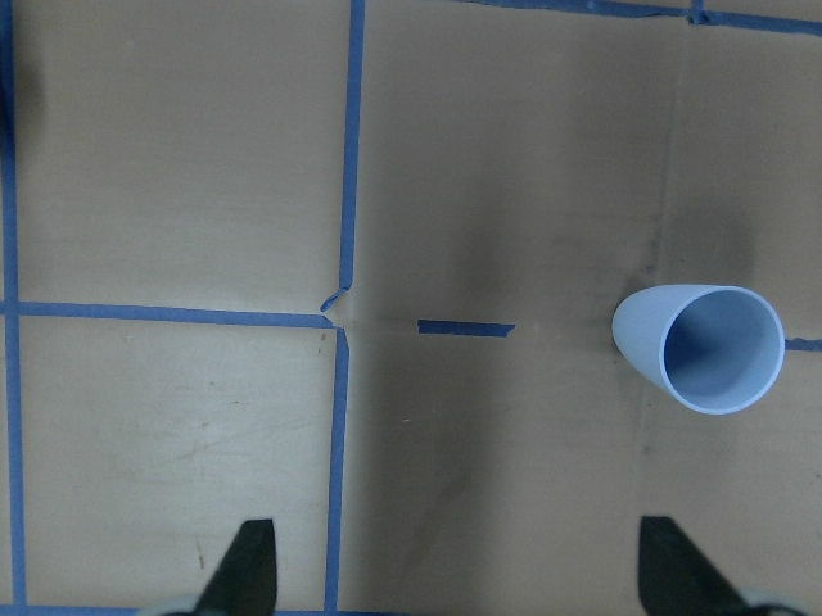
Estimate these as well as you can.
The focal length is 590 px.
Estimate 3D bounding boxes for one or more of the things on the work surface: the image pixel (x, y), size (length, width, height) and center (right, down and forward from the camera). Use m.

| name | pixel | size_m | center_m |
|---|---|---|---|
| light blue cup | [714, 349] | [0.080, 0.078, 0.103] | [0.187, 0.021, 0.409] |

